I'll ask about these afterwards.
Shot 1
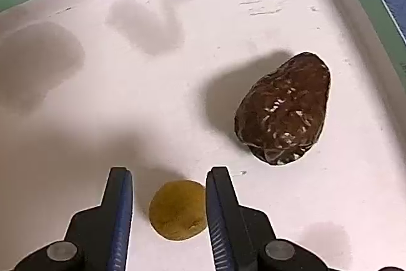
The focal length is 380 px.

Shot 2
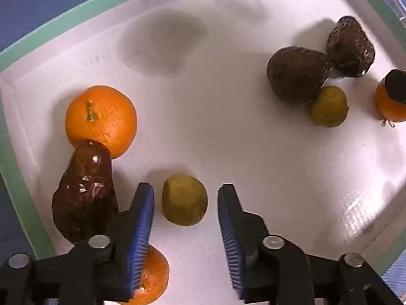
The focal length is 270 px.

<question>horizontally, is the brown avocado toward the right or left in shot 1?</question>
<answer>right</answer>
